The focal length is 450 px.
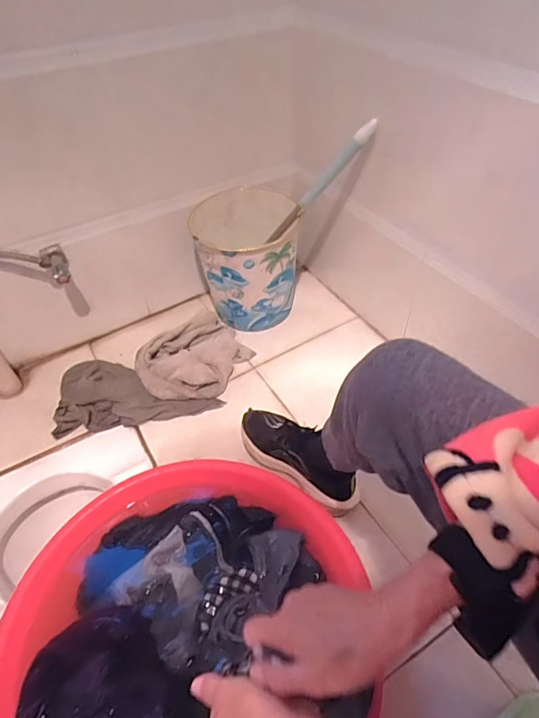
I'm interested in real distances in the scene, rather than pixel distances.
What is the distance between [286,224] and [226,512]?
2.102ft

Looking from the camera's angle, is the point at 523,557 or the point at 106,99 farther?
the point at 106,99

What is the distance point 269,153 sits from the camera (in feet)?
3.604

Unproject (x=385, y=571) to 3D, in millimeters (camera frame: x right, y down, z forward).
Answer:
(193, 353, 752)

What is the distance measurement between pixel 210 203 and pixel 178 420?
1.755 ft

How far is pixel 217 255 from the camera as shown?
95.9 centimetres

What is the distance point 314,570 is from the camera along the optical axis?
2.138ft

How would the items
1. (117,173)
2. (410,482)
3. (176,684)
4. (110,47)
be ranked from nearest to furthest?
(410,482), (176,684), (110,47), (117,173)

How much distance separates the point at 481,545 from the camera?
0.311 meters

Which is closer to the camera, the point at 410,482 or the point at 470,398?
the point at 470,398

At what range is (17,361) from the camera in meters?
1.075

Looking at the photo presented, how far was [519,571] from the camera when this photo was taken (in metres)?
0.307

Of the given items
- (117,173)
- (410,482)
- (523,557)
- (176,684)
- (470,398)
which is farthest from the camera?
(117,173)

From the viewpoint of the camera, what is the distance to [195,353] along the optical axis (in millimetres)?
1022

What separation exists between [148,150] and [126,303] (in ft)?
1.225

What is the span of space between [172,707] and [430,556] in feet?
1.374

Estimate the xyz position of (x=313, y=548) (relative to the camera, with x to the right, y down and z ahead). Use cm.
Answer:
(6.4, 27.8, 66.4)

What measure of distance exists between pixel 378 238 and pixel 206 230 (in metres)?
0.457

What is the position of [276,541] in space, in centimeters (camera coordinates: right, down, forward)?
(1.1, 26.7, 66.3)

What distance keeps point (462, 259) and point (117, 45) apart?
2.423 ft

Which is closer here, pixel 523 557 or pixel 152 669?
pixel 523 557

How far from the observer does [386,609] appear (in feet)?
1.061

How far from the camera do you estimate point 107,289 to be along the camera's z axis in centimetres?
110.3
